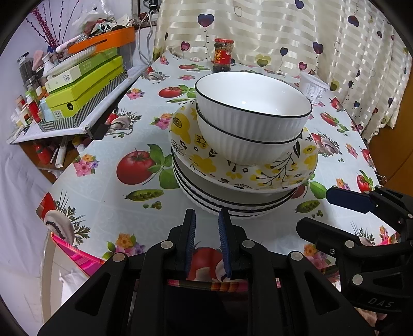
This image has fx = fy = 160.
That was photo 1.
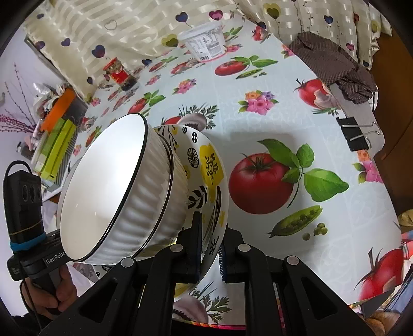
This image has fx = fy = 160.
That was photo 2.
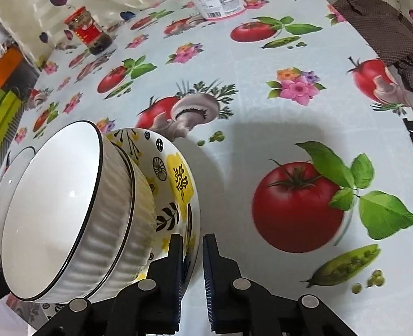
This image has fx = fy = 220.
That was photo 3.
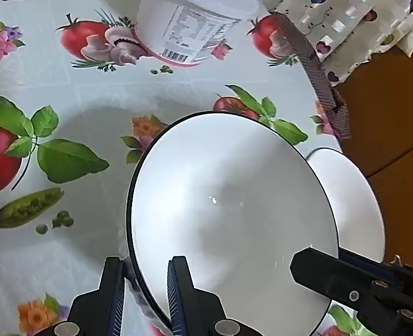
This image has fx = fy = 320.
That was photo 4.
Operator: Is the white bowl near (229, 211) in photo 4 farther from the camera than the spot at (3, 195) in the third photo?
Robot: no
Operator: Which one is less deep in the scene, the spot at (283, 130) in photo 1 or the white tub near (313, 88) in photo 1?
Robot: spot at (283, 130) in photo 1
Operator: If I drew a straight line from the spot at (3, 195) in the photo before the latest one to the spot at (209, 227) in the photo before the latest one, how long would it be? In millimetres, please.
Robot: 349
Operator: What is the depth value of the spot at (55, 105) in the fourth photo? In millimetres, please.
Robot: 230
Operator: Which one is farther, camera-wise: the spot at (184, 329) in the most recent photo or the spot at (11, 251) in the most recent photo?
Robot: spot at (11, 251) in the most recent photo
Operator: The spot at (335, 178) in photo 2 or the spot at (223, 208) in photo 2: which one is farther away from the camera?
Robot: spot at (335, 178) in photo 2
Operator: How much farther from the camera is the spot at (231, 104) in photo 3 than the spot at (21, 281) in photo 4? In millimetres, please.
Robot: 51
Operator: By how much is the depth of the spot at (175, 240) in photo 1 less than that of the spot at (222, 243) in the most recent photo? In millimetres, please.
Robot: 104
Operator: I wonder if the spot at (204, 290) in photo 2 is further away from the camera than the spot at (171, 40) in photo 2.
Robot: no
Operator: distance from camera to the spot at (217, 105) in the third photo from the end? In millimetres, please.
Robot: 231
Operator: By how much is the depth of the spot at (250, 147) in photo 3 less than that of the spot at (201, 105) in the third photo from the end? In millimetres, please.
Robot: 65
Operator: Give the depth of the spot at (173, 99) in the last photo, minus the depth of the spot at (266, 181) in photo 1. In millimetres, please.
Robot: 125
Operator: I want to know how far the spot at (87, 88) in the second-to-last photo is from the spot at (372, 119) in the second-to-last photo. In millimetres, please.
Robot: 451
